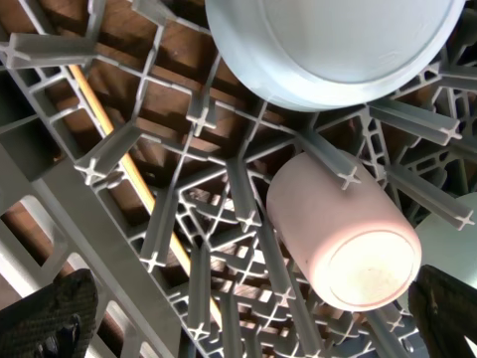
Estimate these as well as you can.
**Question:** Imagine wiping the image blank with a sideways stroke beginning at the right border. Does the pink cup vanish ahead of the centre point?
**Answer:** Yes

**Question:** Looking at a transparency of this image from its reverse side, is the pink cup to the right or left?
**Answer:** Left

